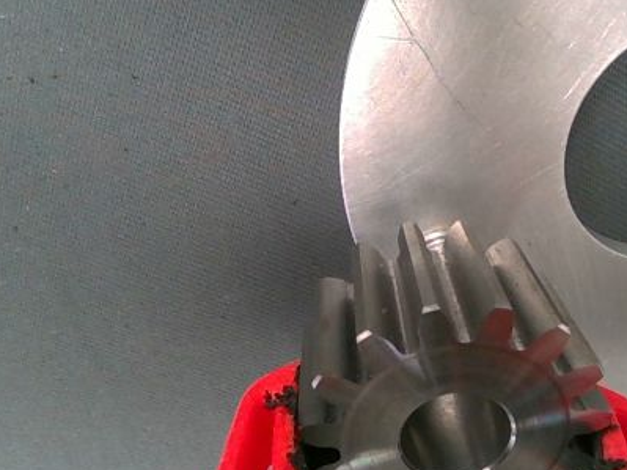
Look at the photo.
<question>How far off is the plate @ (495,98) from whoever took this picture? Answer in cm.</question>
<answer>11</answer>
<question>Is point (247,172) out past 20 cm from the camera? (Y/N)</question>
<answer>N</answer>
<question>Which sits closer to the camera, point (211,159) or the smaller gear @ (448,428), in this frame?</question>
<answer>smaller gear @ (448,428)</answer>
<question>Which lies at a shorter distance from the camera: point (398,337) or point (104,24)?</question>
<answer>point (398,337)</answer>
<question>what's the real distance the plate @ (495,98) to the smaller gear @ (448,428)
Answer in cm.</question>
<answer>6</answer>
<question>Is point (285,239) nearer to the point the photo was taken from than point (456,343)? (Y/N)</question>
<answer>N</answer>
